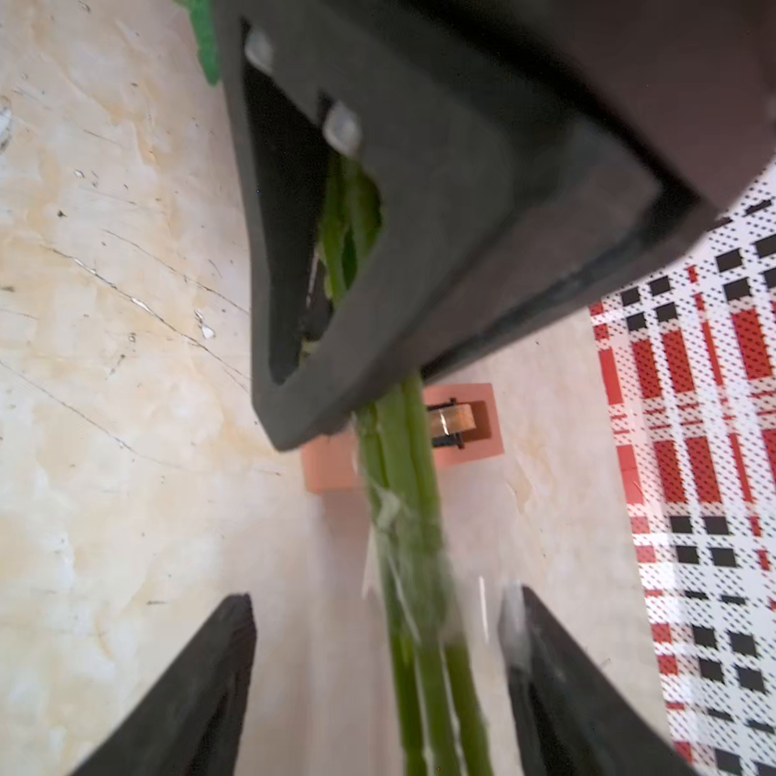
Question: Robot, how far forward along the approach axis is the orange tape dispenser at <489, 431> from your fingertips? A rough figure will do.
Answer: 17 cm.

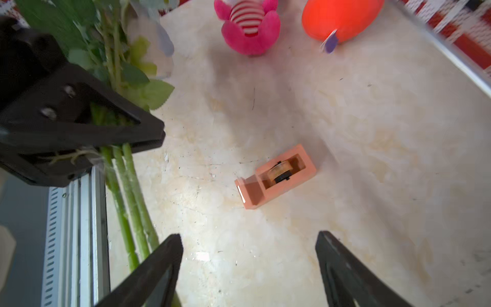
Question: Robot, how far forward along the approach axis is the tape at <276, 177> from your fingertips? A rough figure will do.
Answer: 15 cm.

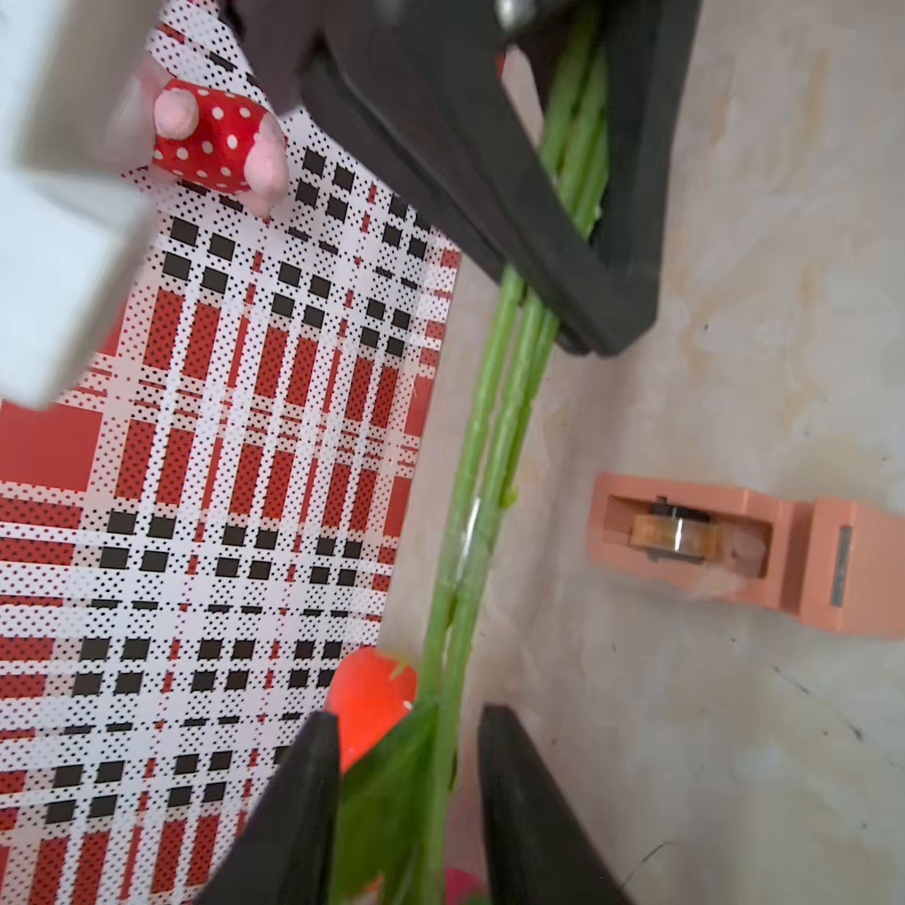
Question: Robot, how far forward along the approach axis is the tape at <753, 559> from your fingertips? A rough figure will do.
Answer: 11 cm.

